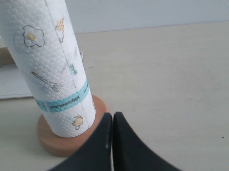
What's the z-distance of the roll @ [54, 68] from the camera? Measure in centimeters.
18.9 cm or so.
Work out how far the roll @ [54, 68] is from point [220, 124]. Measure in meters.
roughly 0.275 m
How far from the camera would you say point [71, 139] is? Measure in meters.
0.271 m, roughly.
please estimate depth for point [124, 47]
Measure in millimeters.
That's 551 mm.
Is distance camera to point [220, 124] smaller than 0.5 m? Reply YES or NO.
YES
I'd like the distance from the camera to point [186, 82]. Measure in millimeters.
Around 385 mm.
